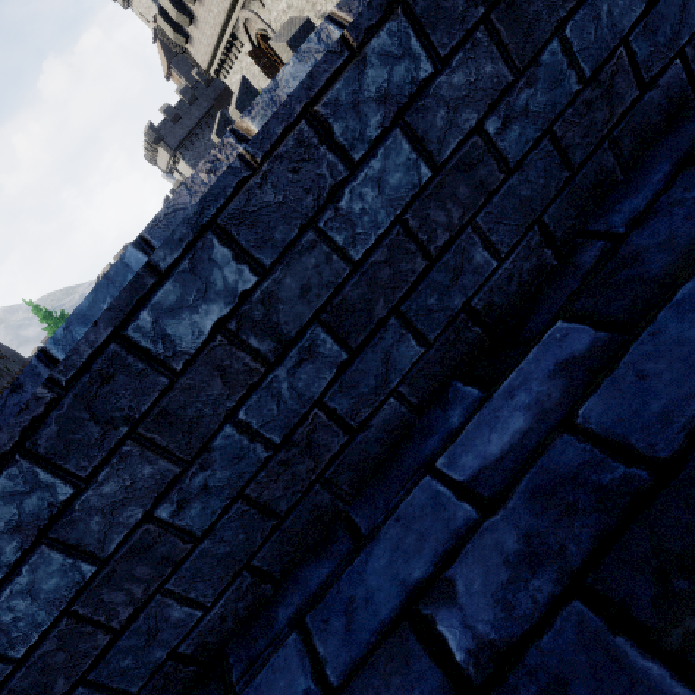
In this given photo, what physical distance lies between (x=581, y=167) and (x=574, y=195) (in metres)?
0.09

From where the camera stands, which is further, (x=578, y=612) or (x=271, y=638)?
(x=271, y=638)

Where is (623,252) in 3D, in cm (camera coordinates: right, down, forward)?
(86, -29, 150)

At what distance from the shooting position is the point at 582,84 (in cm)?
156

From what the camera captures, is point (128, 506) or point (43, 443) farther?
point (128, 506)

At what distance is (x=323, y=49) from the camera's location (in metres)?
1.26

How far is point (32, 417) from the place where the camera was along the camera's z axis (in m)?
1.16

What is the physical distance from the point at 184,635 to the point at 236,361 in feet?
3.07

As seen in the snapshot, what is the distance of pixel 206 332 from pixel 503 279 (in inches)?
38.9

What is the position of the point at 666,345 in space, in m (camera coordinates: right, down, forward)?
(0.78, 0.00, 1.15)

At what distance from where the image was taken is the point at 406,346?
5.02 ft

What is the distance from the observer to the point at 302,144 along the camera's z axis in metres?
1.28

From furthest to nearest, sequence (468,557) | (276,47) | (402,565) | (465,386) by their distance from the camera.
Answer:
(276,47) > (465,386) > (402,565) > (468,557)

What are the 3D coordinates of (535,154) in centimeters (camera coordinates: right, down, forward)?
(60, -60, 155)

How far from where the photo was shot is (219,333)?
1.29 m

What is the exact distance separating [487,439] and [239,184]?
3.21 feet

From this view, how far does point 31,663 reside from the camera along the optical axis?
4.21ft

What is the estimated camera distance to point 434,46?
1.36 m

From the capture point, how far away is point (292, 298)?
4.43 ft

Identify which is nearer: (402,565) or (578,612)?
(578,612)

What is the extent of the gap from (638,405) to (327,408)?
837 millimetres

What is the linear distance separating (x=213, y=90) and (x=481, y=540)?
68.9 m

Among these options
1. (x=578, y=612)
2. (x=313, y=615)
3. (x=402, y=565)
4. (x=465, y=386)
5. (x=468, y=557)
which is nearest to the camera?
(x=578, y=612)
